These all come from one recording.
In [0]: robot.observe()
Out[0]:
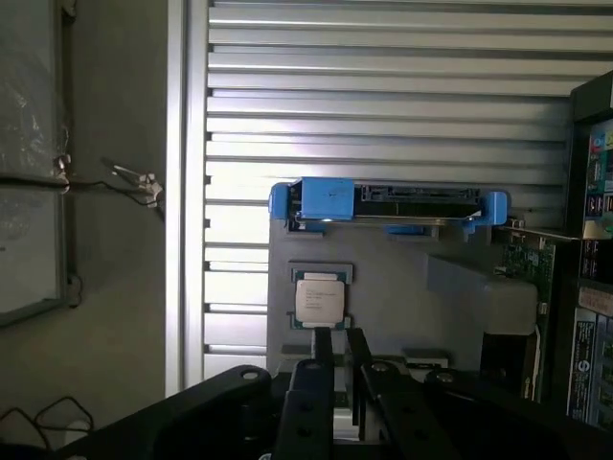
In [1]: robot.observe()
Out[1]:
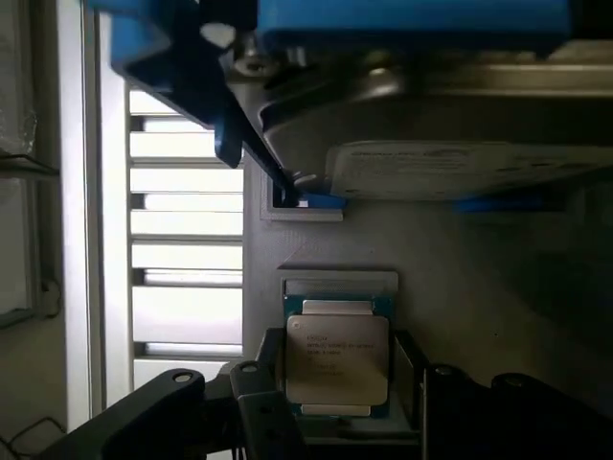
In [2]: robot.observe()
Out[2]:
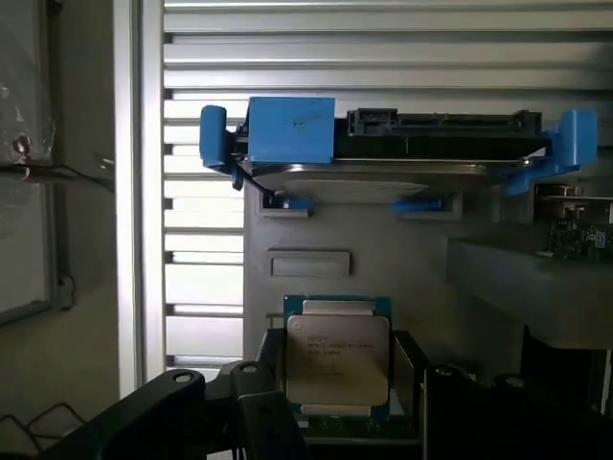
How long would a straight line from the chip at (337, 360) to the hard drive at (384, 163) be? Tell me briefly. ~7 cm
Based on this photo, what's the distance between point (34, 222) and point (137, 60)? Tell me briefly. Straight line: 98 cm.
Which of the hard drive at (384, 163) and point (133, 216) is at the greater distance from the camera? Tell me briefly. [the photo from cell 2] Point (133, 216).
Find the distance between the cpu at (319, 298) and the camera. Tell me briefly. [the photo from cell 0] It's about 33 cm away.
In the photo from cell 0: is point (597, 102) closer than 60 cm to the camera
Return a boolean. true
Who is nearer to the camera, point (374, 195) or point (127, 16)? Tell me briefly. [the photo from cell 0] I'd say point (374, 195).
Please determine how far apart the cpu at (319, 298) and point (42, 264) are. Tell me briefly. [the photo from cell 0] Around 109 cm, point to point.
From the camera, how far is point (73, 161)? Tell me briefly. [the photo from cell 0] That's 117 cm.
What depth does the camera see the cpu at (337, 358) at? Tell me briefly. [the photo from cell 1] 14 cm from the camera.
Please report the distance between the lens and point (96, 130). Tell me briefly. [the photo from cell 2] It's roughly 110 cm from the lens.
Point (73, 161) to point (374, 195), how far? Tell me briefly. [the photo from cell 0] They're about 125 cm apart.
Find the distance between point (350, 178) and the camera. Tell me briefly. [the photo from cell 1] Close to 11 cm.
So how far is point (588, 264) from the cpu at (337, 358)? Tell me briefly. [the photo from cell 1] Around 14 cm.
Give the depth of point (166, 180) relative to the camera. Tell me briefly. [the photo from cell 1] 20 cm.
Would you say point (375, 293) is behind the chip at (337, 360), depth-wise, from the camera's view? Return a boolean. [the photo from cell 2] true
